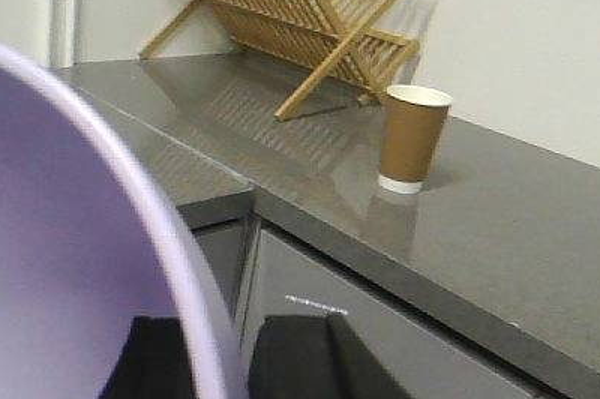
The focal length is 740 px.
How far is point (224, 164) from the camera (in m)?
1.052
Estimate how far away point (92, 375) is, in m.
0.162
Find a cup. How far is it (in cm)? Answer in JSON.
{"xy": [419, 110], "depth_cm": 96.8}
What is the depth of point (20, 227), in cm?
16.1
